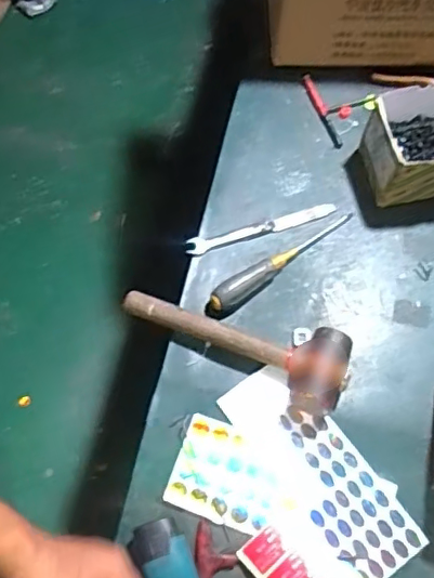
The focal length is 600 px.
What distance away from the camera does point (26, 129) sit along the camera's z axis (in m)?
1.767

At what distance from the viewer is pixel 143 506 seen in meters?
0.654

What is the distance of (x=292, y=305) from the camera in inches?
30.29

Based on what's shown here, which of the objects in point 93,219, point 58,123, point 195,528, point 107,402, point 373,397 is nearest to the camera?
point 195,528

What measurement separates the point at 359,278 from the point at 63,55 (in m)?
1.421

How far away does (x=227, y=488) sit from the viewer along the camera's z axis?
0.666m

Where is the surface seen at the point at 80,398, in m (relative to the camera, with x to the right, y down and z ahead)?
(-0.325, 0.264, 1.417)

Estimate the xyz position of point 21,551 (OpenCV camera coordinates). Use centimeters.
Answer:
(-15.3, 20.6, 45.5)

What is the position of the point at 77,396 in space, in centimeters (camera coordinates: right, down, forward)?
(-33.4, 26.0, 142.1)

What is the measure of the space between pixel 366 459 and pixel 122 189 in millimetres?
1156

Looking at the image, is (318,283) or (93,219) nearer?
(318,283)

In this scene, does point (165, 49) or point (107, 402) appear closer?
point (107, 402)

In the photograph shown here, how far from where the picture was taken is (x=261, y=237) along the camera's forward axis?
0.808 m

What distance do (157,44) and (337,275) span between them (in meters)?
1.377

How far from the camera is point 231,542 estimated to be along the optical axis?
25.12 inches

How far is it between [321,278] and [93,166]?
1084mm

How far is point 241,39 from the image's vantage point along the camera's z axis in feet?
5.913

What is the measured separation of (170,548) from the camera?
592mm

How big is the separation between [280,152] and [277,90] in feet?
0.353

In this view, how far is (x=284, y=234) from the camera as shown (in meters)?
0.813

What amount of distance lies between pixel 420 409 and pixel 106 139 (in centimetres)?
131.2

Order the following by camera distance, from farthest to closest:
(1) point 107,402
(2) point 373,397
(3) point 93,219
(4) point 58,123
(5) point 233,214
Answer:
1. (4) point 58,123
2. (3) point 93,219
3. (1) point 107,402
4. (5) point 233,214
5. (2) point 373,397
